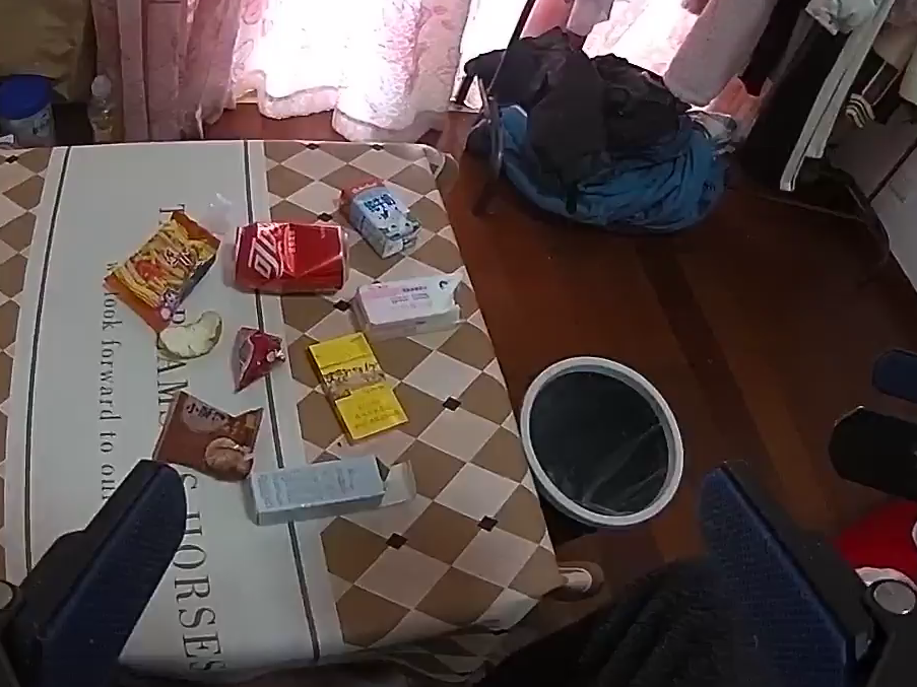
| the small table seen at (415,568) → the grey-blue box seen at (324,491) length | 4.0 inches |
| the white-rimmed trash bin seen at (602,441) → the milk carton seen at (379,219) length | 21.3 inches |
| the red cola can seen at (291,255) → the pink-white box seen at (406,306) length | 4.7 inches |
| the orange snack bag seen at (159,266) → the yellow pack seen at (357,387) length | 9.0 inches |
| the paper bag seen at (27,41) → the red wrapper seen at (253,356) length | 40.8 inches |
